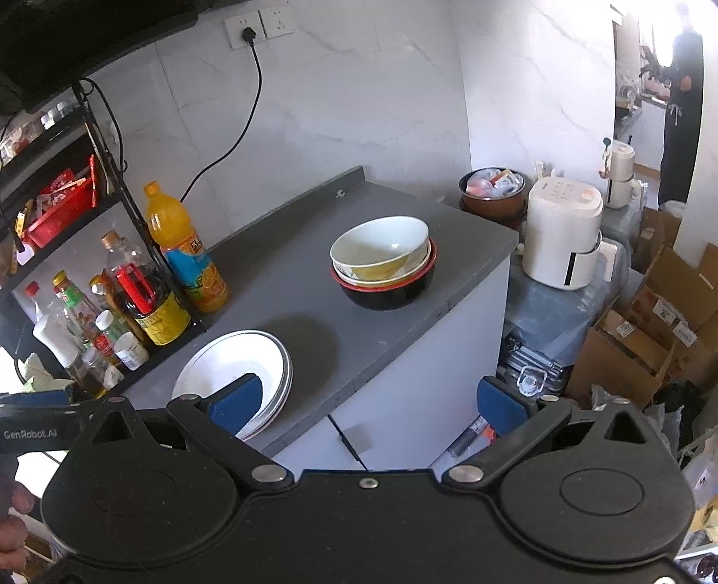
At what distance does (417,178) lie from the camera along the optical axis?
1.102 meters

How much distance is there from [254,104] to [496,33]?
0.834 meters

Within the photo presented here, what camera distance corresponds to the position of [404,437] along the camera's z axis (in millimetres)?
711

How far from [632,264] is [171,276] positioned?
58.48 inches

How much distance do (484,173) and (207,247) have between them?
0.919m

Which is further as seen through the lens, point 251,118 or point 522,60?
point 522,60

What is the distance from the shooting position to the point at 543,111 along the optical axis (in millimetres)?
876

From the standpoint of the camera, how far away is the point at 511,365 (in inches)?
40.58

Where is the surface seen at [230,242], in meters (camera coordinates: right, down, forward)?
(-0.338, -0.133, 0.763)

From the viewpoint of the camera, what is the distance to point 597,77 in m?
0.652

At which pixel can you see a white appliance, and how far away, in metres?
(560, 234), 0.710 metres

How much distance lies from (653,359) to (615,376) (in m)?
0.129

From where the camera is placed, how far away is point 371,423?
56.9cm

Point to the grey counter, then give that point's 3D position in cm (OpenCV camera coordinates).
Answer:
(287, 274), at (-16.9, -4.6, 67.9)

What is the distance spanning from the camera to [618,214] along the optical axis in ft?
3.273

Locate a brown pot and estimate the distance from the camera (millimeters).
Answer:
(493, 192), 1002 millimeters

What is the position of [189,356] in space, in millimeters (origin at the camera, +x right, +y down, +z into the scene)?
(-337, 113, 557)

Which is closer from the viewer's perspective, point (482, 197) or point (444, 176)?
point (482, 197)

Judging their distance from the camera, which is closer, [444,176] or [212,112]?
[212,112]

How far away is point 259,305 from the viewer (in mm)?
622
